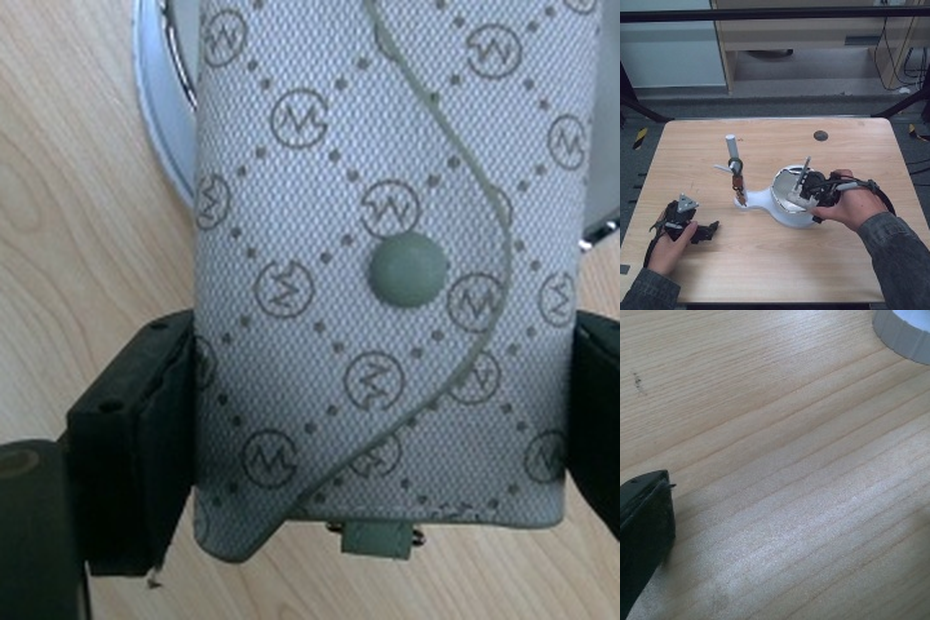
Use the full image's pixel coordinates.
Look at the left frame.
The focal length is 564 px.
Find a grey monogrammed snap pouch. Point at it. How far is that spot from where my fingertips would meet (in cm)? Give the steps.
Where the fingertips would meet: at (376, 342), depth: about 11.2 cm
Grey monogrammed snap pouch: at (386, 259), depth: about 7.8 cm
Forward = object depth - fingertip depth = 7.8 - 11.2 = -3.4 cm
Right of the fingertips: about -0.1 cm
Down from the fingertips: about -1.3 cm
Straight-line distance = sqrt(forward^2 + right^2 + down^2) = sqrt((-3.4)^2 + (-0.1)^2 + (-1.3)^2) = 3.6 cm
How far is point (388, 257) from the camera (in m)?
0.078
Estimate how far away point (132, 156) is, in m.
0.188
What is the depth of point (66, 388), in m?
0.193
